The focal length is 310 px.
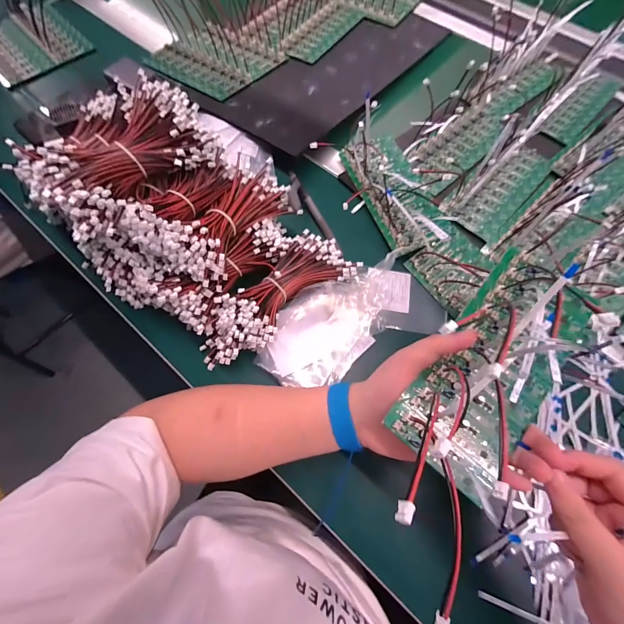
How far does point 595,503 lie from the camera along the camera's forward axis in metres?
0.21

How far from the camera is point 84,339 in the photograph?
3.435 ft

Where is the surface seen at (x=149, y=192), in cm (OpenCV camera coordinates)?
(-18.7, -13.6, 35.1)

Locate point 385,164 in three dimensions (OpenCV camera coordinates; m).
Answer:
(0.106, -0.213, 0.441)

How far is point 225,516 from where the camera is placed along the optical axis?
1.192 ft

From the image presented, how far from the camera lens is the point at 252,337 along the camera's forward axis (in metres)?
0.33

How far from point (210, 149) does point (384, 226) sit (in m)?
0.23

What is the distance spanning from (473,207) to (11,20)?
0.87 meters

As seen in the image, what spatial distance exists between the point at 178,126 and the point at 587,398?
1.724ft

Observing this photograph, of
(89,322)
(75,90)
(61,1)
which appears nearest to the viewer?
(75,90)

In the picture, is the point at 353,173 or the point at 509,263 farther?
the point at 353,173

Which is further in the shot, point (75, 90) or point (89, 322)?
point (89, 322)

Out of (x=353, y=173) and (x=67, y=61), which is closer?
(x=353, y=173)

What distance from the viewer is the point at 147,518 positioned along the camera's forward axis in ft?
0.73

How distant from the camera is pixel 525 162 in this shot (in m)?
0.46

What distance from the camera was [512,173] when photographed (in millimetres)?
453

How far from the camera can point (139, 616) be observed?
158mm

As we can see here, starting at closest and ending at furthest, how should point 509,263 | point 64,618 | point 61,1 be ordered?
point 64,618 → point 509,263 → point 61,1

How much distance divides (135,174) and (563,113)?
0.65m

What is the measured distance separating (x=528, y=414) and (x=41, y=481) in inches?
13.17

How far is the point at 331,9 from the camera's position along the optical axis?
59.1cm

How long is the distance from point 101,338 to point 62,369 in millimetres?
149

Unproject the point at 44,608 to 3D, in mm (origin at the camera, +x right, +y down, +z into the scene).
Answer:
(-120, 133, 137)
